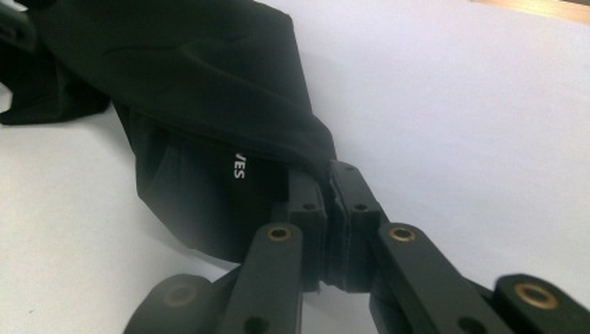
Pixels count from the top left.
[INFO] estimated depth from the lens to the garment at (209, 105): 0.124 metres
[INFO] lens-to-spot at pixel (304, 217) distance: 0.077 metres
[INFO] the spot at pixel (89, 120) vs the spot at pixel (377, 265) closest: The spot at pixel (377, 265)
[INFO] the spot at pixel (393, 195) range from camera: 0.159 metres
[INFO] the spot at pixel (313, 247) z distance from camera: 0.077 metres
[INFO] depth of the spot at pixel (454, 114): 0.195 metres
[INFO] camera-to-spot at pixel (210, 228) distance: 0.116 metres
